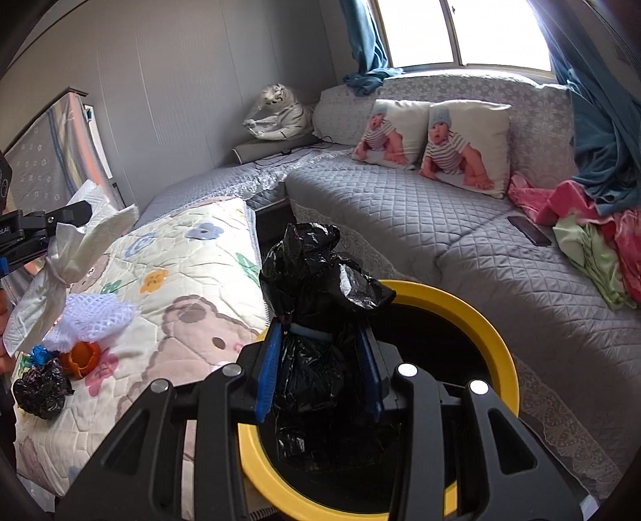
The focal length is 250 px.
distance from the point at (156, 252) to the grey sofa seen at (461, 241)?

approximately 667 mm

distance from the cartoon quilt seen at (180, 261) to the tied black plastic bag seen at (317, 289)?

approximately 349 mm

distance from the yellow-rimmed bin seen at (478, 326) to the point at (368, 69)?

approximately 1793 mm

distance from the point at (168, 244) to the point at (159, 97)?

approximately 1909 mm

distance from the point at (248, 409) to the point at (297, 75)?

approximately 2491 mm

Depth of the point at (356, 172) from the viewer?

approximately 993 mm

